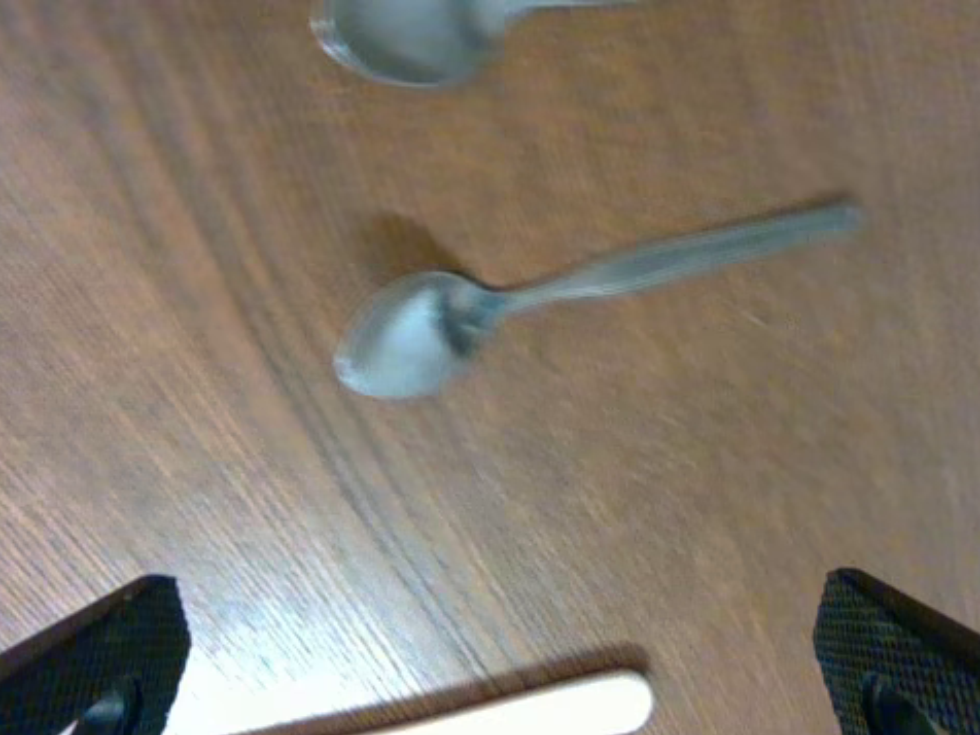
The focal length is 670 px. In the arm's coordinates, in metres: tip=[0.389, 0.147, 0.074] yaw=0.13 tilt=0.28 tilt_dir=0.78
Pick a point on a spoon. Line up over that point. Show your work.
Spoon: pixel (433, 316)
Going straight down, the gripper lands at: (432, 412)
Error right in the picture ≈ 0.000 m
Error up in the picture ≈ 0.025 m
Picture right, in the arm's axes = (cos(yaw), sin(yaw)) = (cos(0.13), sin(0.13)) = (0.992, 0.130)
Picture up, in the arm's axes = (-sin(yaw), cos(yaw)) = (-0.130, 0.992)
Move = error right × picture right + error up × picture up = 0.000 × (0.992, 0.130) + 0.025 × (-0.130, 0.992) = (-0.003, 0.025) m
Target = tip + move = (0.389, 0.147) + (-0.003, 0.025) = (0.386, 0.172) m
Distance to move = √((-0.003)² + 0.025²) = 0.025 m
Already lined up (within 0.02 m)? 0.025 ≥ 0.02, so no
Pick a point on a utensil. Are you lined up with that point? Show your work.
Utensil: pixel (589, 709)
Going straight down, the gripper lands at: (432, 412)
Error right in the picture ≈ 0.048 m
Error up in the picture ≈ -0.105 m
Picture right, in the arm's axes = (cos(yaw), sin(yaw)) = (cos(0.13), sin(0.13)) = (0.992, 0.130)
Picture up, in the arm's axes = (-sin(yaw), cos(yaw)) = (-0.130, 0.992)
Move = error right × picture right + error up × picture up = 0.048 × (0.992, 0.130) + (-0.105) × (-0.130, 0.992) = (0.061, -0.098) m
Target = tip + move = (0.389, 0.147) + (0.061, -0.098) = (0.450, 0.049) m
Distance to move = √(0.061² + (-0.098)²) = 0.115 m
Lined up (within 0.02 m)? 0.115 ≥ 0.02, so no
